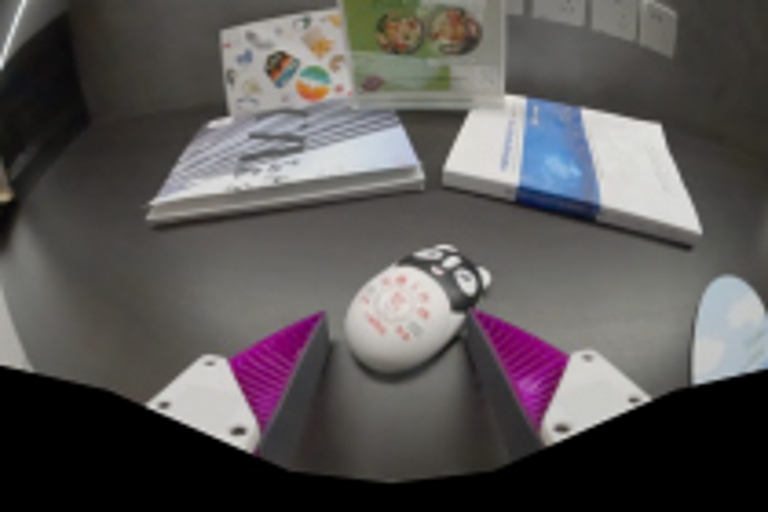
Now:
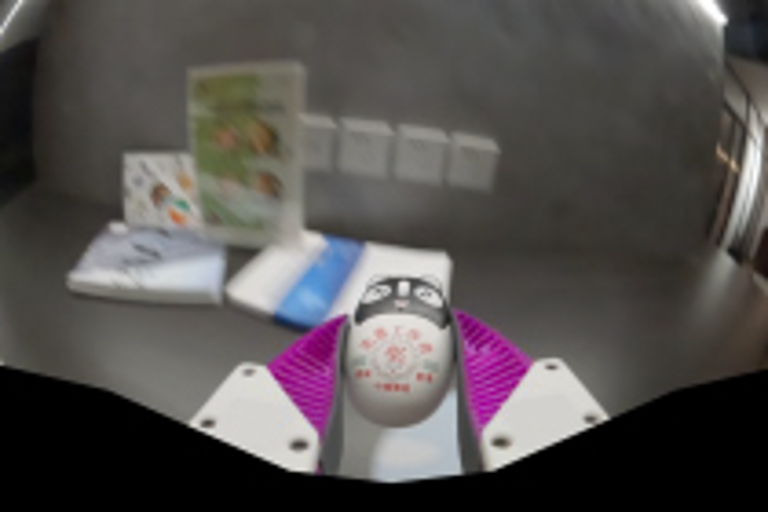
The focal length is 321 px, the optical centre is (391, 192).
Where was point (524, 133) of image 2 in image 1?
[693, 7]
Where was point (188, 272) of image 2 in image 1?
[358, 151]
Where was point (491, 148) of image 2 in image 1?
[670, 11]
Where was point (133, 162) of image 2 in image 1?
[235, 37]
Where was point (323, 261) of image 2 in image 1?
[544, 126]
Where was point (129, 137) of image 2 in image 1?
[224, 14]
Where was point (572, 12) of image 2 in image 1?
out of view
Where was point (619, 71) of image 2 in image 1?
out of view
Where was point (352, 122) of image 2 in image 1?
out of view
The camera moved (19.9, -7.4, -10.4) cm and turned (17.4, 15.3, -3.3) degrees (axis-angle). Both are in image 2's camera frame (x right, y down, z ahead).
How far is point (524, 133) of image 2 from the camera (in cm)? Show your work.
Same point in image 1: (693, 7)
Lens distortion: too large to triangulate
Depth ≈ 59.1 cm
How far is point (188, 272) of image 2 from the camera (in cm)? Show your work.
Same point in image 1: (358, 151)
Lens distortion: too large to triangulate
Depth ≈ 42.5 cm
